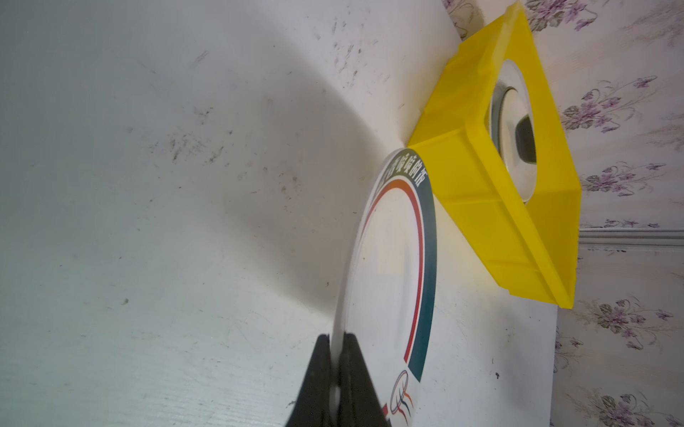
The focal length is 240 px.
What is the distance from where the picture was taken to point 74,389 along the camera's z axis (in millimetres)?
130

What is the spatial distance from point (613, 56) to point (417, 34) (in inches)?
14.21

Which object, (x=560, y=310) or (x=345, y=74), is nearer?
(x=345, y=74)

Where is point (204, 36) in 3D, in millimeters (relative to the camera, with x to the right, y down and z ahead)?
(-100, -123, 179)

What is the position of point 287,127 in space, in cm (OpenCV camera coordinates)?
(-4.5, -7.0, 21.5)

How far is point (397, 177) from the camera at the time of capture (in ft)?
0.493

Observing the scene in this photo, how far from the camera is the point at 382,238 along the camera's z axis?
153 mm

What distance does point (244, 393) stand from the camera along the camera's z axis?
0.180 metres

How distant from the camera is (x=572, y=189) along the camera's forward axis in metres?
0.465

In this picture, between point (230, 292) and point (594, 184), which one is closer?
point (230, 292)

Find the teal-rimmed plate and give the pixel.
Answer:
(388,277)

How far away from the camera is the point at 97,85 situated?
0.469 feet

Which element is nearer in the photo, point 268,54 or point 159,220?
point 159,220

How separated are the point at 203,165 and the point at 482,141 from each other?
0.797 feet

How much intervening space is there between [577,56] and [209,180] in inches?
24.39

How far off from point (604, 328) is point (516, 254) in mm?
593

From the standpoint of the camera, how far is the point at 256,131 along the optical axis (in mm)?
198

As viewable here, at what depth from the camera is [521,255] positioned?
333 mm
